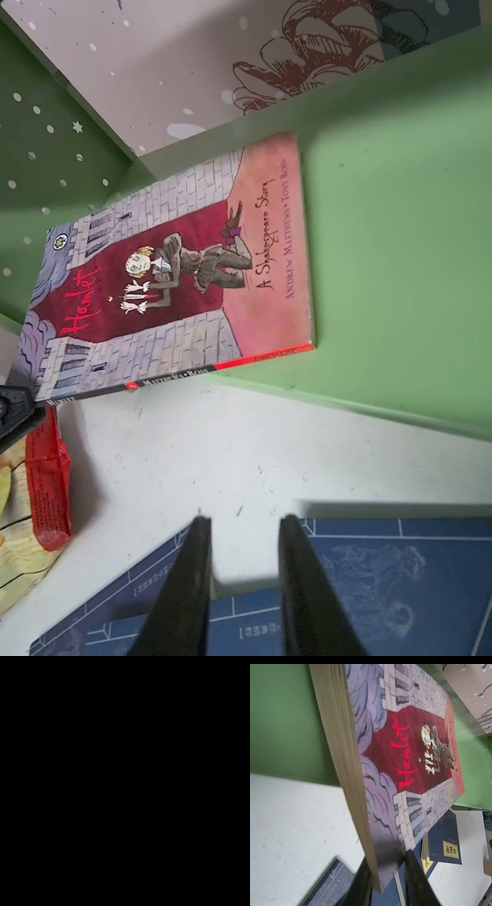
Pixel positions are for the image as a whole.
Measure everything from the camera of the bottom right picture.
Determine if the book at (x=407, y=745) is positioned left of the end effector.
No

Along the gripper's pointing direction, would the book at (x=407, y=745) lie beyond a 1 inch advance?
Yes

